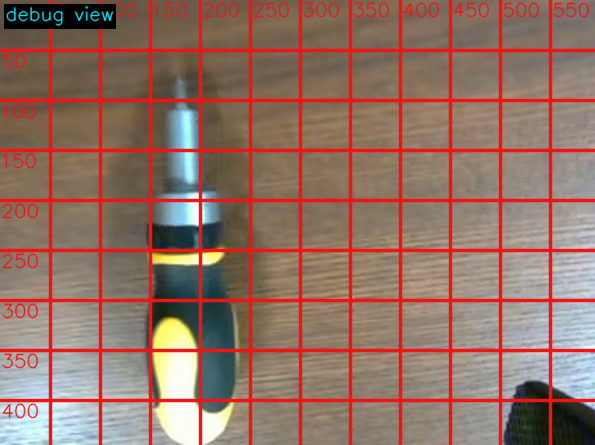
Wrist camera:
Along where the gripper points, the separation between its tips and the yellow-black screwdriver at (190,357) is 6.6 cm.
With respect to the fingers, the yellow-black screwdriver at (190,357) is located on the left.
